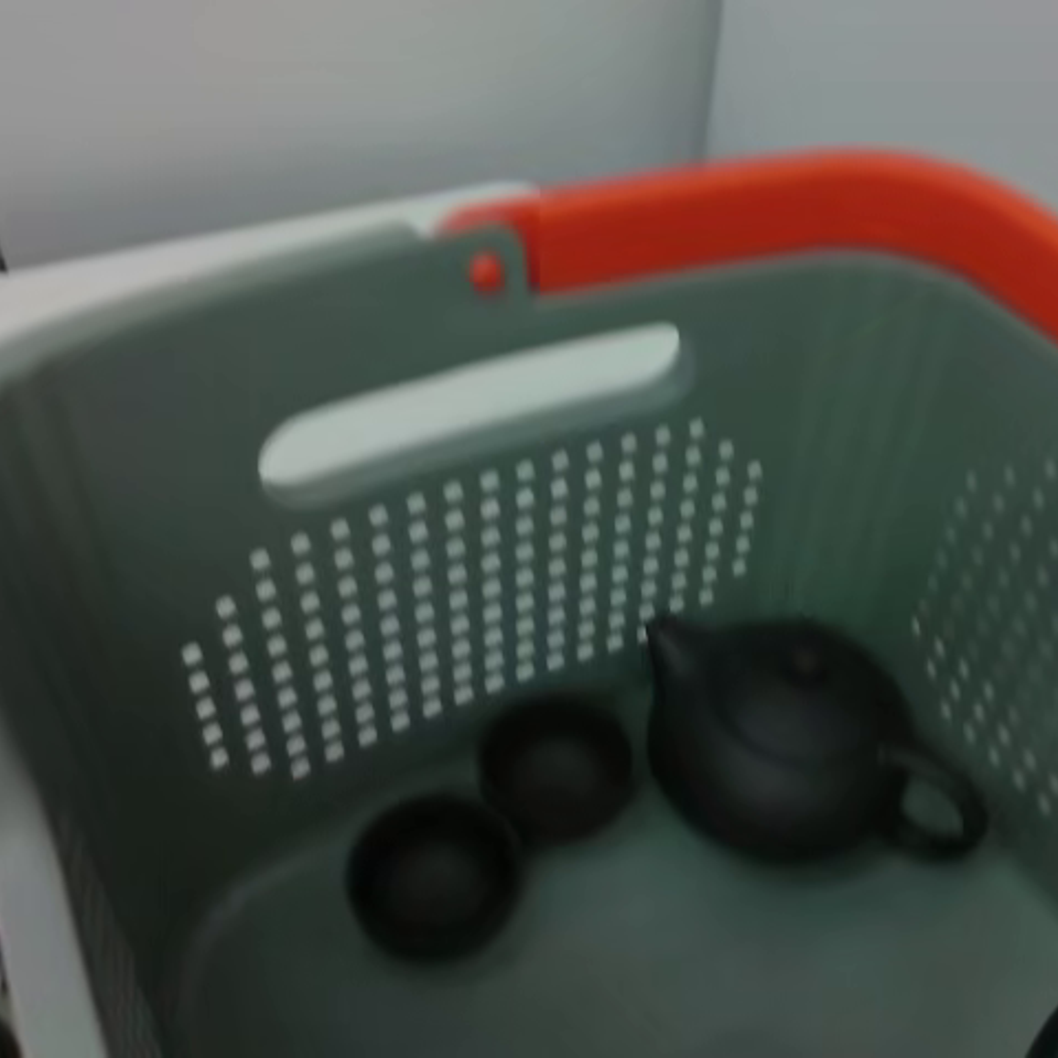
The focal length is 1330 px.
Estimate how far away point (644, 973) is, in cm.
37.1
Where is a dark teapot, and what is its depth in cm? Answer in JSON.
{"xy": [785, 750], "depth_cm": 38.2}
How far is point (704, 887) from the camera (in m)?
0.391
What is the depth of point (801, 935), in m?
0.383
